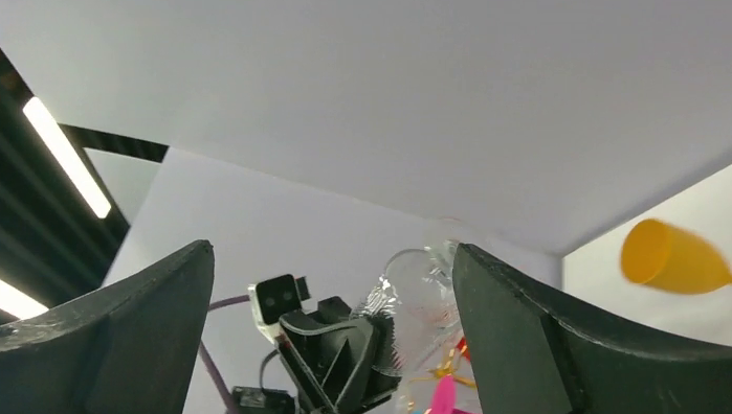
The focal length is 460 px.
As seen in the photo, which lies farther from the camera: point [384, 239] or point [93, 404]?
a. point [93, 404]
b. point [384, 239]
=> b
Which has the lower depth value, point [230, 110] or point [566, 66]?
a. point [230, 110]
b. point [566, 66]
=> b
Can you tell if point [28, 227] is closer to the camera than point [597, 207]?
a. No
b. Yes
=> a
